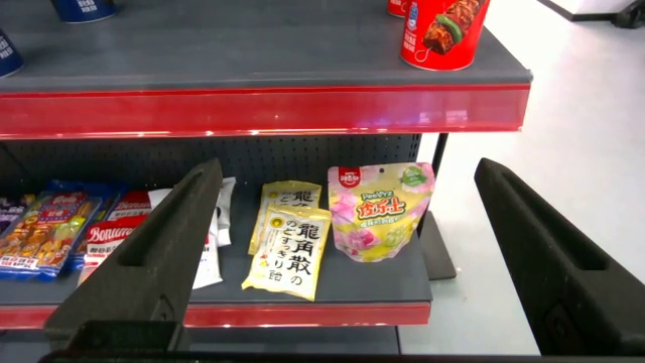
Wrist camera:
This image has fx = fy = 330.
Looking at this photo, would you say the spot at pixel (x=621, y=229) is nearer to the camera than the spot at pixel (x=375, y=89)?

no

What is the depth value of the spot at pixel (x=169, y=89) in centimetres? Leave out the unit.

27.1

Guess how far the spot at pixel (x=467, y=224) is from the lens. Give it in centimetres. Leave out the unit.

131.4

The spot at pixel (x=178, y=36) and the spot at pixel (x=159, y=307): which is further from the camera?

spot at pixel (x=178, y=36)

Camera distance of the spot at pixel (x=110, y=130) in centimetres? Leave out the unit.

27.9

What is the distance between the spot at pixel (x=110, y=130) and the spot at pixel (x=159, y=307), measured point to point in centimetres? Leave out the unit.

25.1

